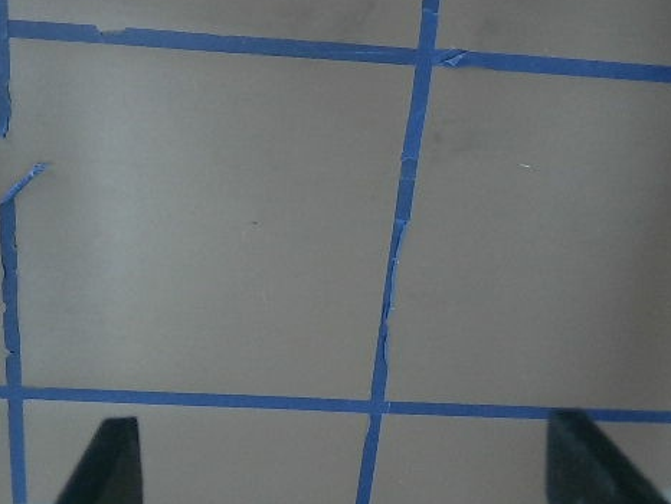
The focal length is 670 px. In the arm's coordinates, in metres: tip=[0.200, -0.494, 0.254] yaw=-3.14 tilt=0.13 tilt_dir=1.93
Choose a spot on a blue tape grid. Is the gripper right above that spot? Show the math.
Blue tape grid: at (403, 215)
Going straight down, the gripper lands at: (291, 187)
Gap right in the image ≈ 0.071 m
Gap up in the image ≈ -0.021 m
Image right, in the arm's axes = (cos(yaw), sin(yaw)) = (cos(-3.14), sin(-3.14)) = (-1.000, -0.002)
Image up, in the arm's axes = (-sin(yaw), cos(yaw)) = (0.002, -1.000)
Move = gap right · image right + gap up · image up = 0.071 · (-1.000, -0.002) + (-0.021) · (0.002, -1.000) = (-0.071, 0.021) m
Goal = tip + move = (0.200, -0.494) + (-0.071, 0.021) = (0.129, -0.473) m
Length of the move = √((-0.071)² + 0.021²) = 0.074 m
Lined up (within 0.02 m)? 0.074 ≥ 0.02, so no
